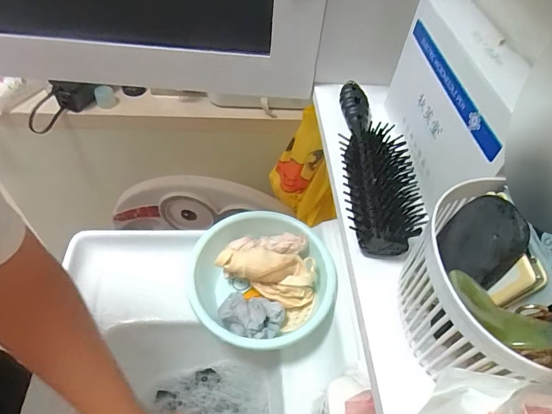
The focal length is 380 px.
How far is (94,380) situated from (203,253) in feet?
0.901

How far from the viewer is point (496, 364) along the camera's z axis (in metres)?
0.188

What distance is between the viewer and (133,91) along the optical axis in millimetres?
870

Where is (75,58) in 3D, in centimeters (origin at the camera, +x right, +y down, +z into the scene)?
(-21.7, -16.1, 41.1)

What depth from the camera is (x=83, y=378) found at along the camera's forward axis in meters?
0.401

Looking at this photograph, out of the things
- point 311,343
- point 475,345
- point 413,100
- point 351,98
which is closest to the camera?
point 475,345

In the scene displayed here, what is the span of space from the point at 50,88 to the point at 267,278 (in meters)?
0.639

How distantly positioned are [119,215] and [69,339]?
47.5cm

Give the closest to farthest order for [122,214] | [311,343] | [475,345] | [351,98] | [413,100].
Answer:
1. [475,345]
2. [413,100]
3. [351,98]
4. [311,343]
5. [122,214]

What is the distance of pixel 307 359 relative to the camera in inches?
23.58

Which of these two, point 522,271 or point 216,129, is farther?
point 216,129

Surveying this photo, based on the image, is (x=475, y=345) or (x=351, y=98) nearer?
(x=475, y=345)

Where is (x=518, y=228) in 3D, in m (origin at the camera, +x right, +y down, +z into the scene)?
(0.129, 0.011, 0.202)

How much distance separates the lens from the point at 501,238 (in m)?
0.211

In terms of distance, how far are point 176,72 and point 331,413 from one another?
436 millimetres

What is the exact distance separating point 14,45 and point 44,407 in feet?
1.449

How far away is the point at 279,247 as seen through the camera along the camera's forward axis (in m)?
0.641

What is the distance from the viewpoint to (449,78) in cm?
29.5

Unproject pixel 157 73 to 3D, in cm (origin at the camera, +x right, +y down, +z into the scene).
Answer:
(-13.1, -14.8, 42.1)

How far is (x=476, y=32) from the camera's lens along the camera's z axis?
28.3 cm

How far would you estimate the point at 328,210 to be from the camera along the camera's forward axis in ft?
2.552

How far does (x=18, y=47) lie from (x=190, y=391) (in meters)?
0.535

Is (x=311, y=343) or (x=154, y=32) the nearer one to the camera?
(x=154, y=32)
